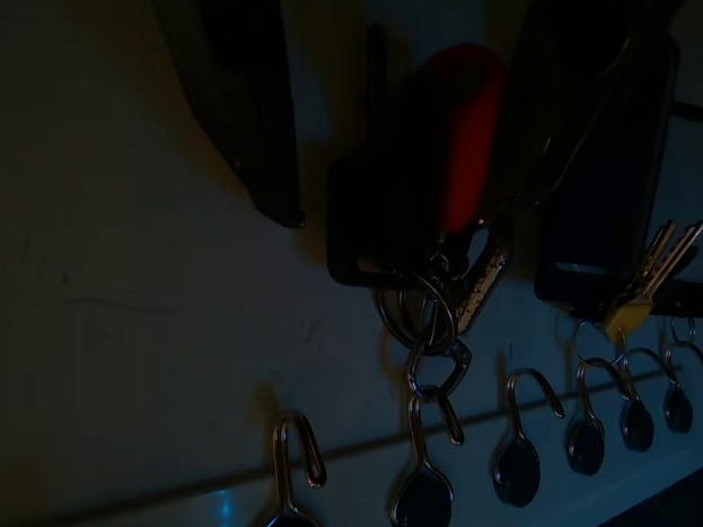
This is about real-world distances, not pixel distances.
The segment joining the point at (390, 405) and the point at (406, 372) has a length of 1.1 cm.
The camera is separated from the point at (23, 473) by 8.5 cm.
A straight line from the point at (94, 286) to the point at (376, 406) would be 7.9 cm long.
